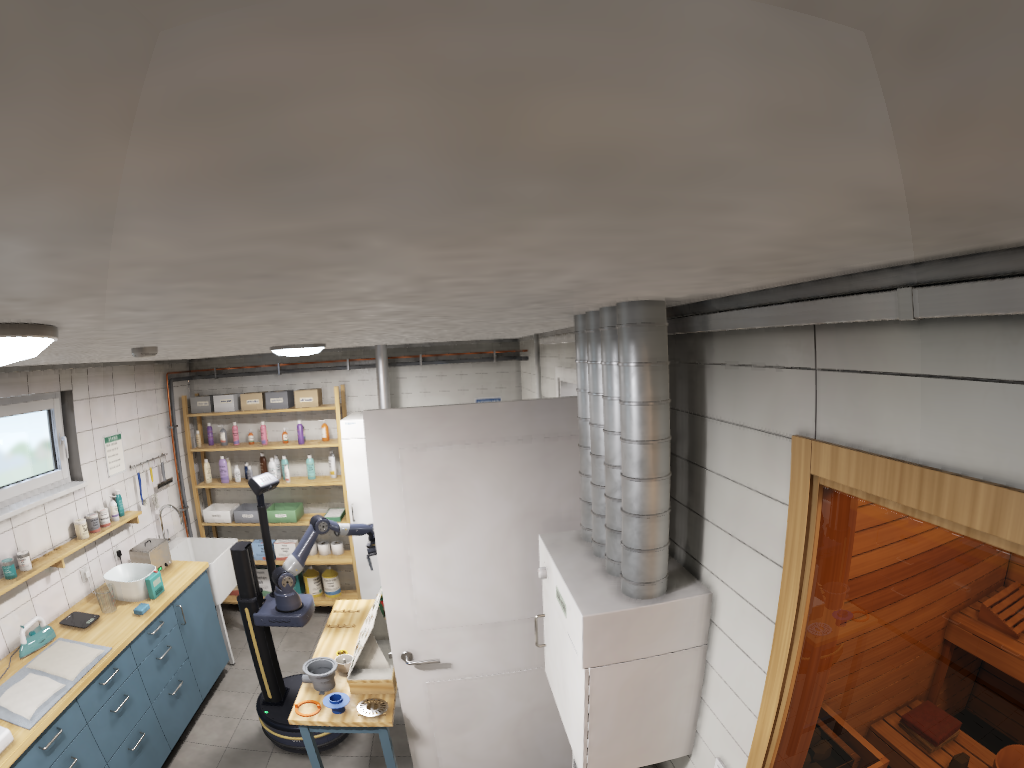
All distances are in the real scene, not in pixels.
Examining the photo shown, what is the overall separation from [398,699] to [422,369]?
260.8 centimetres

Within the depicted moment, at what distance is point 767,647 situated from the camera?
3.030ft

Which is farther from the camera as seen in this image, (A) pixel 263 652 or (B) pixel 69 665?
(A) pixel 263 652

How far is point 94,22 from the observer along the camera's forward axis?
8.7 cm

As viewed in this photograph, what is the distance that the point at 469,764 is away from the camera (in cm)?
194.6

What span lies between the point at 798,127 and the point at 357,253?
39.3 cm

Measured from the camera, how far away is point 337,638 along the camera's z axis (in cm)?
235.3

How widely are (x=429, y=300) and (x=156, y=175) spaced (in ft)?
2.463

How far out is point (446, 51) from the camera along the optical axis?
0.482 feet

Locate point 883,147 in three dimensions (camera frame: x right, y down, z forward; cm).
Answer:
(19.5, -12.4, 20.5)

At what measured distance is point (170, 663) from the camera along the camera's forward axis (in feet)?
7.471

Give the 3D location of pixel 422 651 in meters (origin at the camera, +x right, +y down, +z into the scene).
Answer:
(-0.358, 1.071, 1.880)

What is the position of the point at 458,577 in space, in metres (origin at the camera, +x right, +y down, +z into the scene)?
(-0.204, 0.738, 1.888)

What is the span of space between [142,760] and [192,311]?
2637 millimetres

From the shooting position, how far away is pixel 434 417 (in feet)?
6.049

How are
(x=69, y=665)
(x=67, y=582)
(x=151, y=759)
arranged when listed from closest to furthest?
1. (x=69, y=665)
2. (x=151, y=759)
3. (x=67, y=582)

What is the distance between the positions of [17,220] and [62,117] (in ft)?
0.500

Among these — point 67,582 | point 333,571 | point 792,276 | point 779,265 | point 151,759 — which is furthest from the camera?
point 333,571

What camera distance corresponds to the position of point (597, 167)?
0.272 metres

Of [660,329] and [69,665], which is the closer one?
[660,329]

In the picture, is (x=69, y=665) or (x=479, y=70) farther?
(x=69, y=665)

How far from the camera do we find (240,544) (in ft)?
8.043

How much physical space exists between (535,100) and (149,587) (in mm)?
3293
